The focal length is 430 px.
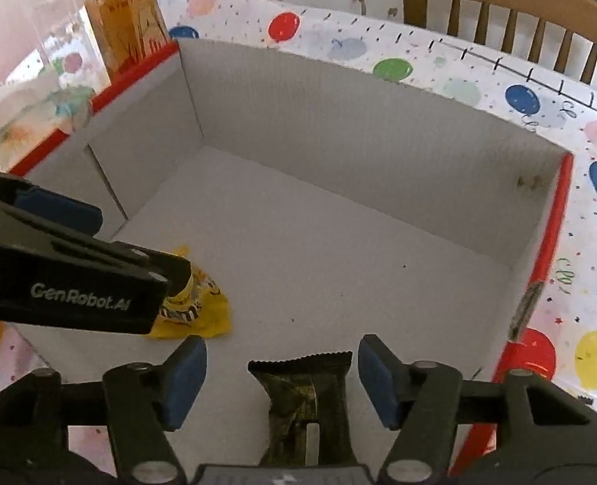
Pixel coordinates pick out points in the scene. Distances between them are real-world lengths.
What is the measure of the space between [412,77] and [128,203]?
0.966 ft

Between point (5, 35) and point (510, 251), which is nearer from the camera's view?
point (510, 251)

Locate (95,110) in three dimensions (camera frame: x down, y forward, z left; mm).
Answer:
(-85, 247, 130)

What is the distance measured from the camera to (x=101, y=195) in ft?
0.929

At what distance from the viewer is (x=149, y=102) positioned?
0.286 meters

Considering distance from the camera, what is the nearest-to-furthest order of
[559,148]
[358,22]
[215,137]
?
[559,148]
[215,137]
[358,22]

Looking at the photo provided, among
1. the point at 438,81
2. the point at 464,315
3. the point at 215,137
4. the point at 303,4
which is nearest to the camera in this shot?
the point at 464,315

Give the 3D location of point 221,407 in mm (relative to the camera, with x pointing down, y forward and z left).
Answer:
(93, 229, 43)

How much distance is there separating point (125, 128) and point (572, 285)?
1.071ft

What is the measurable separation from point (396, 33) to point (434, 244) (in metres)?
0.302

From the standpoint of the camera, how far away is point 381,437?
0.694 ft

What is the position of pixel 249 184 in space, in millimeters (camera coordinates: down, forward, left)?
(-44, 325, 37)

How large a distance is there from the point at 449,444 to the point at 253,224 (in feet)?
0.821

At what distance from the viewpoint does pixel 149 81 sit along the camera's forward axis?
27.7cm

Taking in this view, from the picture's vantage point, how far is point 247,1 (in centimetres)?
47.7

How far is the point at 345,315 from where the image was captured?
10.07 inches

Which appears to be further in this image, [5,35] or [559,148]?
[5,35]

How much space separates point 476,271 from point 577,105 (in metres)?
0.256

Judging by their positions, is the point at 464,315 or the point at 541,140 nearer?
the point at 541,140

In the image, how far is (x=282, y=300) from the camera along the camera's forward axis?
0.873 feet

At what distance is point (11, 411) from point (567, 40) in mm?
823

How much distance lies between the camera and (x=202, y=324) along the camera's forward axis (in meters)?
0.251

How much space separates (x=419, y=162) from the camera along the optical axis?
247mm
